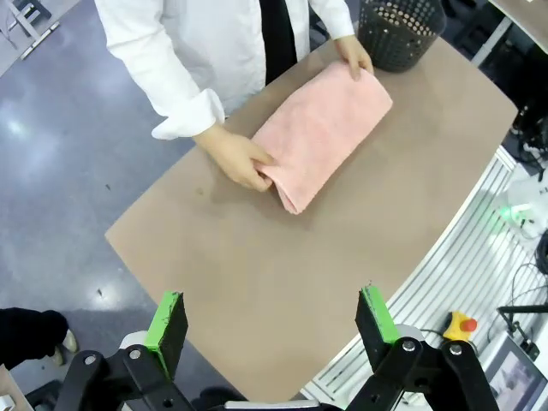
**Question:** Would a 40cm slot accommodate the towel widthwise?
**Answer:** Yes.

